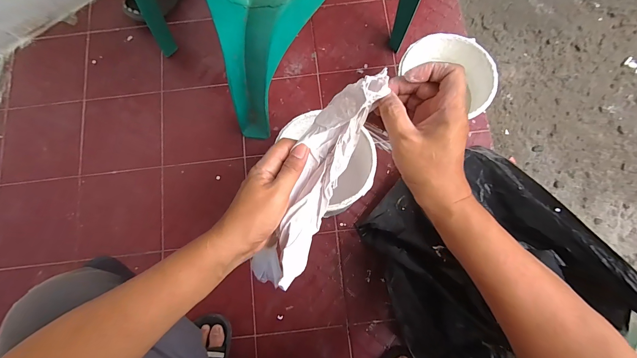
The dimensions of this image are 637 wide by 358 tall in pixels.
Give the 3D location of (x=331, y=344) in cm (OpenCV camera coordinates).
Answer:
(2.8, 36.4, 64.7)

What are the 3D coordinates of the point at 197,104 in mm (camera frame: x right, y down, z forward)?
(-313, -193, 758)

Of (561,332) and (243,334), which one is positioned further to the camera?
(243,334)

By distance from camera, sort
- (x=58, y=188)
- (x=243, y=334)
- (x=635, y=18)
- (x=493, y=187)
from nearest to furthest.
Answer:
(x=493, y=187)
(x=243, y=334)
(x=58, y=188)
(x=635, y=18)

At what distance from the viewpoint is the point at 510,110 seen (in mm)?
782

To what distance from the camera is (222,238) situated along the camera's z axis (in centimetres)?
28.3

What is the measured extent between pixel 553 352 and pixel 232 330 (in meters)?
0.593

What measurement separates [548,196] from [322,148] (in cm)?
44.9

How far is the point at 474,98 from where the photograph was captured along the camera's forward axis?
0.616 metres

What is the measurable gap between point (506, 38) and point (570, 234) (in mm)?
620

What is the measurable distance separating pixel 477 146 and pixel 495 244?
1.687 ft

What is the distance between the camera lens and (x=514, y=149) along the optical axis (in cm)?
75.6

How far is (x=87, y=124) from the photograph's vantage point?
759 millimetres

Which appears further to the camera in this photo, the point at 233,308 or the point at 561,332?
the point at 233,308

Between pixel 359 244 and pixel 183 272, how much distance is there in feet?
1.515

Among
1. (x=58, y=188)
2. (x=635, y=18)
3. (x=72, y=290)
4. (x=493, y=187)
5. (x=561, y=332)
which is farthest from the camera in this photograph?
(x=635, y=18)

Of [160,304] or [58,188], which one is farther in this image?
[58,188]

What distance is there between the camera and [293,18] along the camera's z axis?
45.3 centimetres

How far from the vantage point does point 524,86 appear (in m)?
0.793

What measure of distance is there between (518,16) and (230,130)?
34.24 inches

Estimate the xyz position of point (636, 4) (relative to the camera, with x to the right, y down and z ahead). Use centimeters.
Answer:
(91.7, -50.5, 84.9)

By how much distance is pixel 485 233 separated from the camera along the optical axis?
0.256 meters

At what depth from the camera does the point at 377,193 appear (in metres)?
0.692
